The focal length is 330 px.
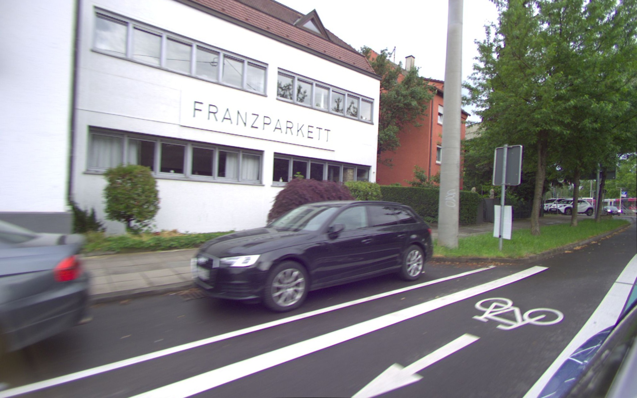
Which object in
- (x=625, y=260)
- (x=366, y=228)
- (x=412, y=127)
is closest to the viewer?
(x=366, y=228)

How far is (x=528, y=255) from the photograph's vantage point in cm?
812

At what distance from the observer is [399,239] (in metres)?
5.58

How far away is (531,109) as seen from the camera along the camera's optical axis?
376 inches

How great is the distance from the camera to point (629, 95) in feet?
34.8

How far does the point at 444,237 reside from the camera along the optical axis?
881cm

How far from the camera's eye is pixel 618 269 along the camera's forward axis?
7099 millimetres

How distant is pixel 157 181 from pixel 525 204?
23694 millimetres

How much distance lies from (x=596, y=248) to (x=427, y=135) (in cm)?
1399

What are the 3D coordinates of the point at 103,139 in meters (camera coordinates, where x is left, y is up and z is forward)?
(7.50, 1.91, 11.71)

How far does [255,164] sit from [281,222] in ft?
32.1

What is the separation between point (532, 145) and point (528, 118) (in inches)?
66.4

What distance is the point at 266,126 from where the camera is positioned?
15023 mm

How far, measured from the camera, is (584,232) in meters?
12.5

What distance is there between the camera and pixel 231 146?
557 inches

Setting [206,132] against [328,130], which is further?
[328,130]

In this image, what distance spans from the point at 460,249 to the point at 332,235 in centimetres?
504

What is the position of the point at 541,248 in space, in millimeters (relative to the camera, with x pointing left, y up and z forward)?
(-6132, -1378, 8879)

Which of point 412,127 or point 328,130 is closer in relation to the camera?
point 328,130

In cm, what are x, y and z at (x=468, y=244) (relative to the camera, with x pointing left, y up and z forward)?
(-409, -127, 873)

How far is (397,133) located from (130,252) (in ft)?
68.3

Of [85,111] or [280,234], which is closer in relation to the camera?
[280,234]

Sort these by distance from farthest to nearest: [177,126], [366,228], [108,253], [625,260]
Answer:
[177,126] > [625,260] > [108,253] > [366,228]
